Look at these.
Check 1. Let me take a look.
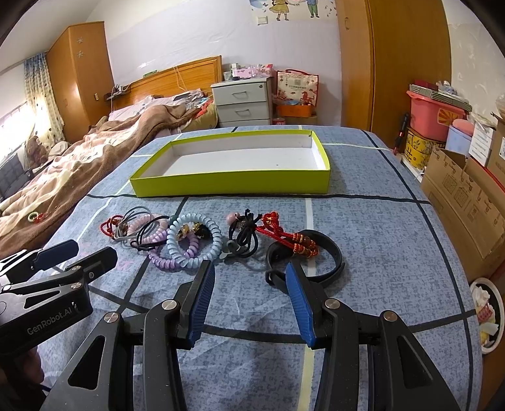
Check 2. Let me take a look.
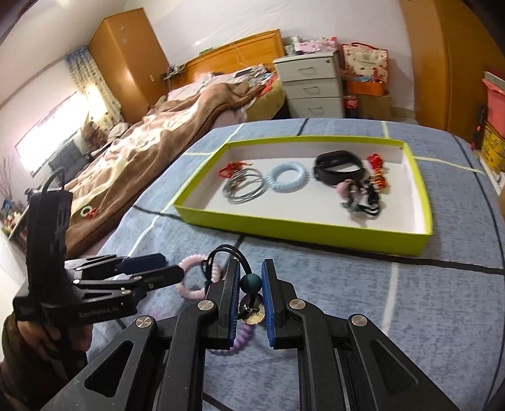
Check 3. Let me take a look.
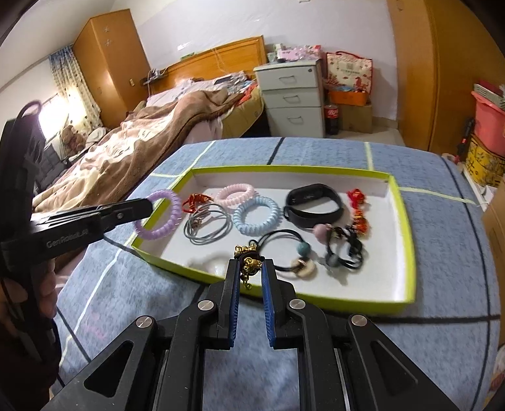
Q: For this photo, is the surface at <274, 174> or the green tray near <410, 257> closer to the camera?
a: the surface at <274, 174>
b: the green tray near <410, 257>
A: b: the green tray near <410, 257>
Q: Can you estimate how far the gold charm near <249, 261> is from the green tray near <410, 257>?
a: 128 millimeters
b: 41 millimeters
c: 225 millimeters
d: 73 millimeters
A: a: 128 millimeters
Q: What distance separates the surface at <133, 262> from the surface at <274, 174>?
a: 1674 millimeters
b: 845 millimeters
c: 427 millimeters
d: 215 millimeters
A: d: 215 millimeters
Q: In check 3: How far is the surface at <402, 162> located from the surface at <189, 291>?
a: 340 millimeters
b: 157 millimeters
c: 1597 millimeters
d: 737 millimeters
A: a: 340 millimeters
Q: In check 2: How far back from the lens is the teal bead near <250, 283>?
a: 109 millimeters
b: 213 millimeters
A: a: 109 millimeters
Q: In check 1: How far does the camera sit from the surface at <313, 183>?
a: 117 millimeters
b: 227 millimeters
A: b: 227 millimeters
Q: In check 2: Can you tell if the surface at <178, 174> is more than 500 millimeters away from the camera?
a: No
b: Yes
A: a: No
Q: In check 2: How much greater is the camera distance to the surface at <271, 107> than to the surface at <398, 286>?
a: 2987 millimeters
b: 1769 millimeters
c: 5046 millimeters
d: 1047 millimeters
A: d: 1047 millimeters
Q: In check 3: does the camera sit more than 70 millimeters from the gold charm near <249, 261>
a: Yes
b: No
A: a: Yes
